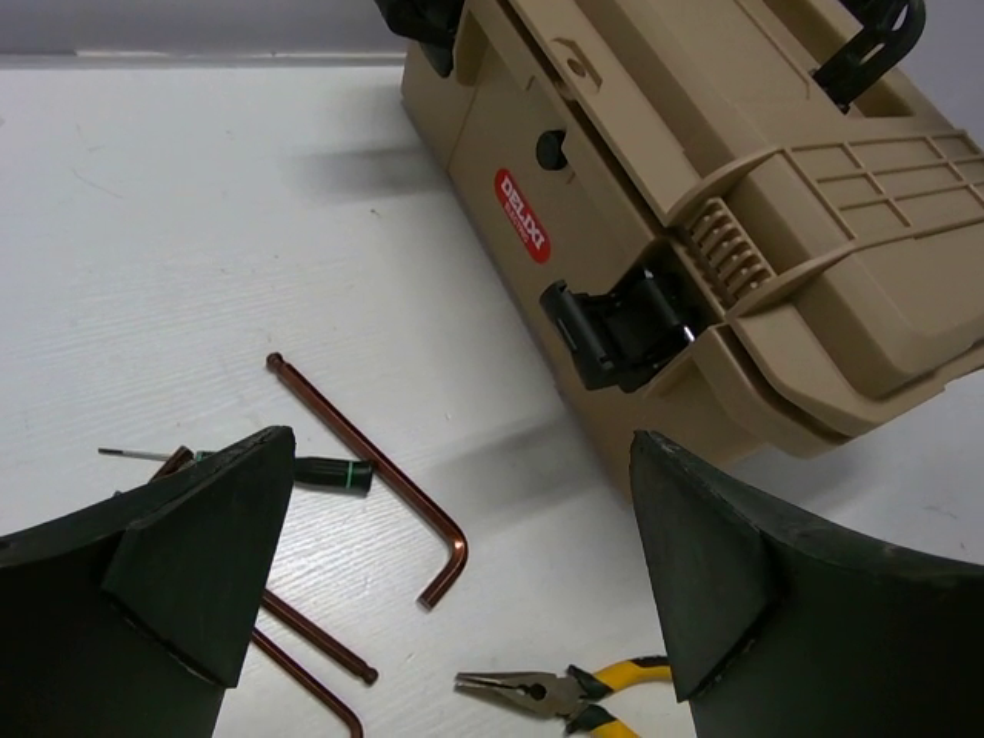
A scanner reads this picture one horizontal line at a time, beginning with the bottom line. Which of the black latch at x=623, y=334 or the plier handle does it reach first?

the plier handle

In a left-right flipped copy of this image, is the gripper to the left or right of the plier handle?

right

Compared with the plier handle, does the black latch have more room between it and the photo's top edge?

no

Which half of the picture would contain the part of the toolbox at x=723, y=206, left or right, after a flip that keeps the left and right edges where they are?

right

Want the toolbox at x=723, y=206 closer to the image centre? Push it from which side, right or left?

right

